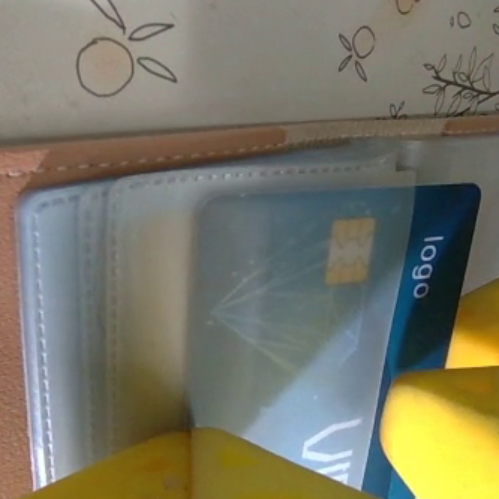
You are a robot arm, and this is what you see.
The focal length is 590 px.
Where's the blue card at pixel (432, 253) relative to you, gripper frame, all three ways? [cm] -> right by 4.5, then up by 2.3, then forward by 2.8
